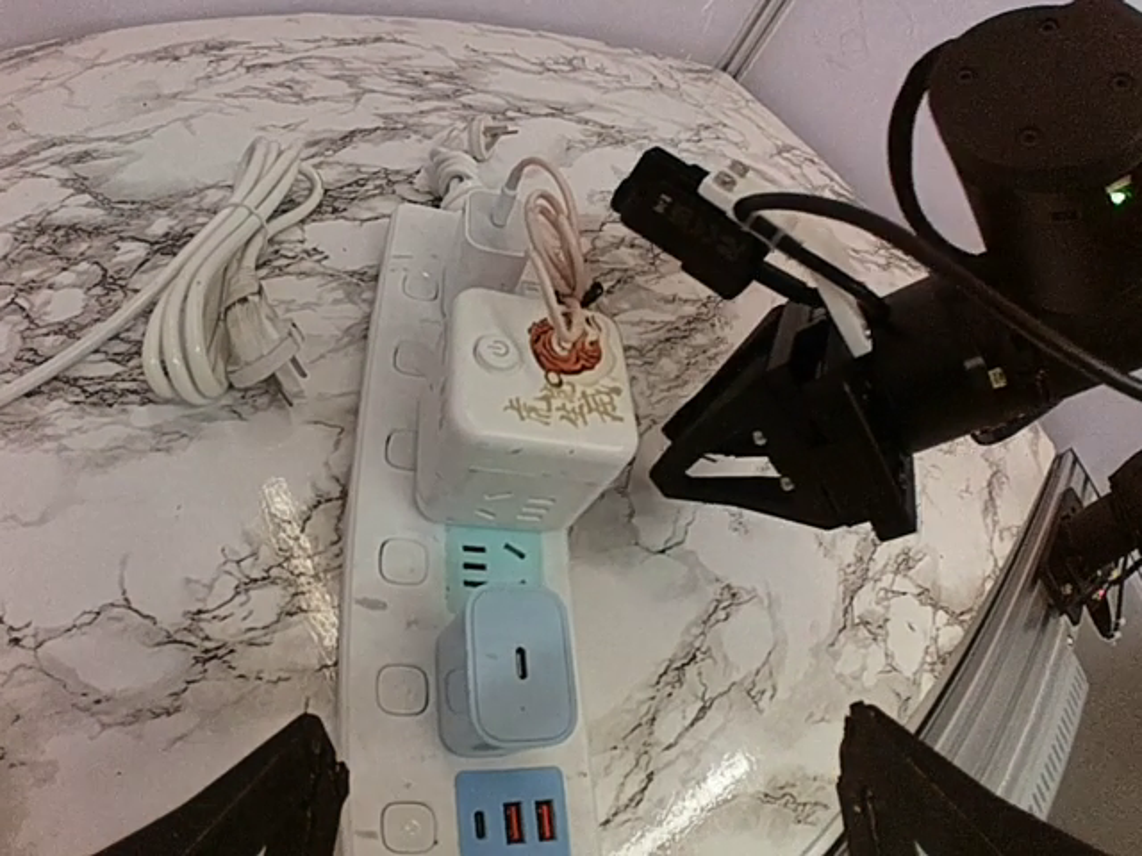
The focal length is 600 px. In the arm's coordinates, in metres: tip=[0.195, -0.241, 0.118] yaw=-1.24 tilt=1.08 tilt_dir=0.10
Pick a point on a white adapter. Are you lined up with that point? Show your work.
White adapter: at (529, 432)
Spot straight below the gripper: (473, 771)
Error right in the picture ≈ -0.004 m
Error up in the picture ≈ 0.083 m
Picture right, in the arm's axes = (cos(yaw), sin(yaw)) = (cos(-1.24), sin(-1.24)) = (0.325, -0.946)
Picture up, in the arm's axes = (-sin(yaw), cos(yaw)) = (0.946, 0.325)
Move = error right · picture right + error up · picture up = -0.004 · (0.325, -0.946) + 0.083 · (0.946, 0.325) = (0.077, 0.031) m
Goal = tip + move = (0.195, -0.241) + (0.077, 0.031) = (0.272, -0.210) m
Length of the move = √(0.077² + 0.031²) = 0.083 m
Lined up (within 0.02 m)? 0.083 ≥ 0.02, so no
